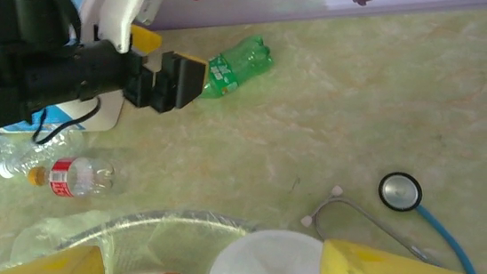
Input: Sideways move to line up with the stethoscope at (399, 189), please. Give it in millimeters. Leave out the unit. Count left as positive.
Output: -225
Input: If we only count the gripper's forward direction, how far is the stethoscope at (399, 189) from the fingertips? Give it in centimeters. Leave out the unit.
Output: 26.3
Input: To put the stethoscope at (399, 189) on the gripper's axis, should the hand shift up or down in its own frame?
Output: down
